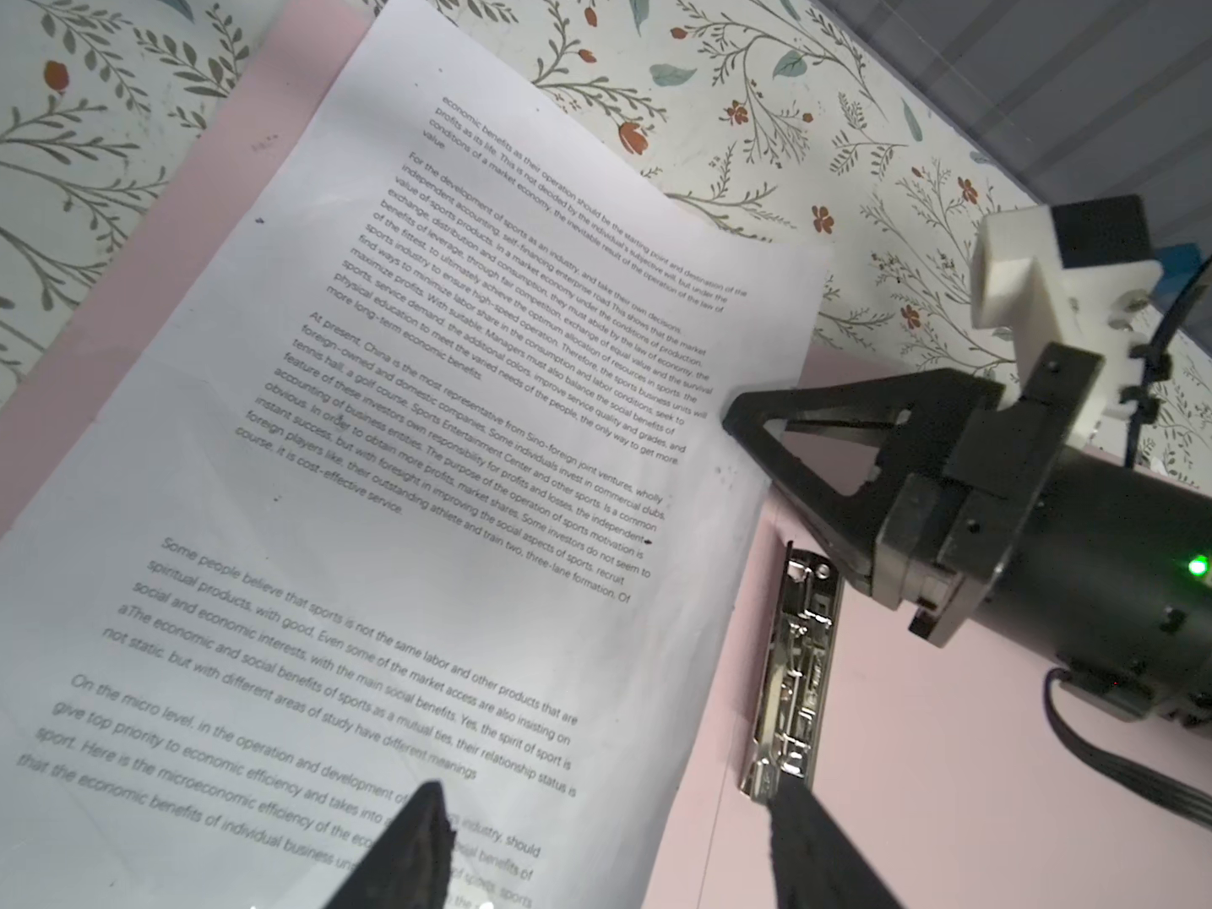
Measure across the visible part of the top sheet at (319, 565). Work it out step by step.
True span ≈ 21.9 cm
Endpoints: (96, 420), (672, 796)
Span in the image = √((672 - 96)² + (796 - 420)²) = 688 px
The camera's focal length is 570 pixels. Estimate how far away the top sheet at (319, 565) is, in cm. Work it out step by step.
Distance = focal length · true span / span in the image = 570 · 21.9 / 688 = 18.1 cm
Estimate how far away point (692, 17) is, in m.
0.310
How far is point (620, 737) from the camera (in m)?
0.207
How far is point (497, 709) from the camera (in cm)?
19.3
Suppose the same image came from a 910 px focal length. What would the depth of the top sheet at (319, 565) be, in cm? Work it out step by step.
Distance = focal length · true span / span in the image = 910 · 21.9 / 688 = 29.0 cm
